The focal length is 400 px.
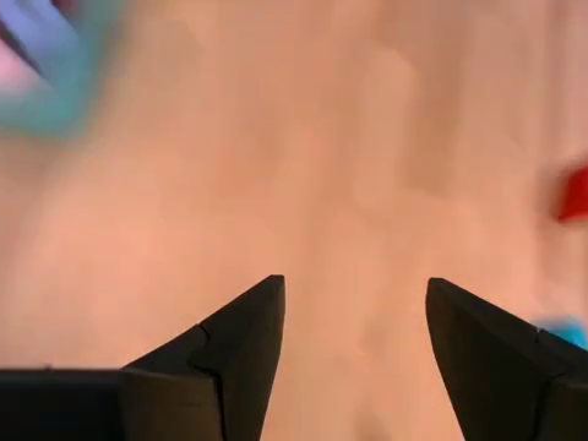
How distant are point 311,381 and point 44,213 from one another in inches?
8.19

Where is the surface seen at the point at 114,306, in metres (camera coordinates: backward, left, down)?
(-0.258, 0.114, 0.055)

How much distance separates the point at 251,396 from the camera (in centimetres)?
7.6

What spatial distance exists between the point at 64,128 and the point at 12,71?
0.140 ft

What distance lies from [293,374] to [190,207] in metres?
0.136

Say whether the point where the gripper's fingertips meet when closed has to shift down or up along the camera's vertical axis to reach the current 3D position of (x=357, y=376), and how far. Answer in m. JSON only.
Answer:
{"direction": "down", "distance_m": 0.089}

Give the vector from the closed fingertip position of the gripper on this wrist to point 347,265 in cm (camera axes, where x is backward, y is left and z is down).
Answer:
(-18.8, -2.4, 1.3)

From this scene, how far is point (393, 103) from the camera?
1.145 ft

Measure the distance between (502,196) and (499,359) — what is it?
31.8 cm

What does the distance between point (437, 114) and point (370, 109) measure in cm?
6.6

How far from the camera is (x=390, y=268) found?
0.990 ft

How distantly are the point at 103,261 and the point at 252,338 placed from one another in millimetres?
223

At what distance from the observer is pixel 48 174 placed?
274mm

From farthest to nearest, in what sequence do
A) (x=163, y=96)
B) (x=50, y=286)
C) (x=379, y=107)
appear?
(x=379, y=107)
(x=163, y=96)
(x=50, y=286)

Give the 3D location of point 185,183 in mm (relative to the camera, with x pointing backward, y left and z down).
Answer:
(-291, 78, -27)

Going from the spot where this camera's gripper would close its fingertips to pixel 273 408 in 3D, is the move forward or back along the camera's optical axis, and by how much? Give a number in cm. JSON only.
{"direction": "forward", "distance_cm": 14.9}

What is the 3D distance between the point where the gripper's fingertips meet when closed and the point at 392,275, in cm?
20.2

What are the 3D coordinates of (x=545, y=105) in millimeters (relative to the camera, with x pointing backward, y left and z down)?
(-387, -256, -117)

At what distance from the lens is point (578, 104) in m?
0.398

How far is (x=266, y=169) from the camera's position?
30.6cm

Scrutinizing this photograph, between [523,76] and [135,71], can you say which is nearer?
[135,71]

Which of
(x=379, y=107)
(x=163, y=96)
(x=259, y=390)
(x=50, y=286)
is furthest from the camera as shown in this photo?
(x=379, y=107)

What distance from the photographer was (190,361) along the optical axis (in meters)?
0.061

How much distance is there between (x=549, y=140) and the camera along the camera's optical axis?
1.232ft

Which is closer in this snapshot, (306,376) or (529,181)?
(306,376)

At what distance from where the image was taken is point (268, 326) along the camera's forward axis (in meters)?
0.086
